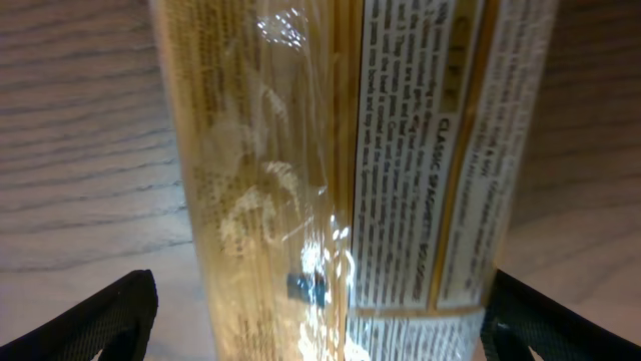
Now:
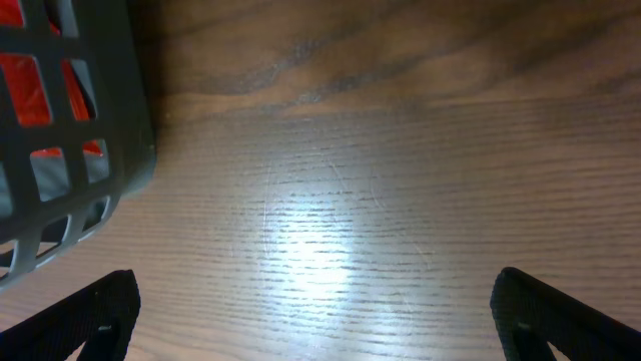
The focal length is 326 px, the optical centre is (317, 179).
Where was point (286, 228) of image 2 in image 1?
out of view
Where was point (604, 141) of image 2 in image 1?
out of view
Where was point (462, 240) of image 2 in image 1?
out of view
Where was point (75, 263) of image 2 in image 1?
out of view
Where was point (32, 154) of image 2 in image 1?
out of view
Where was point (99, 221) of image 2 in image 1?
out of view
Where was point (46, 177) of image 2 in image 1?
out of view
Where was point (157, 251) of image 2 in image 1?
out of view
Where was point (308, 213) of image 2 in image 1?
out of view
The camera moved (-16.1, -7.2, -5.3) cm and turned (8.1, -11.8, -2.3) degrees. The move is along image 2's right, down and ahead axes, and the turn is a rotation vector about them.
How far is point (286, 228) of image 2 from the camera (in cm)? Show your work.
Same point in image 1: out of view, so can't triangulate
Depth ~ 19.5 cm
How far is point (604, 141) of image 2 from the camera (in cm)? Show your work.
Same point in image 1: out of view, so can't triangulate
Depth ~ 14.1 cm
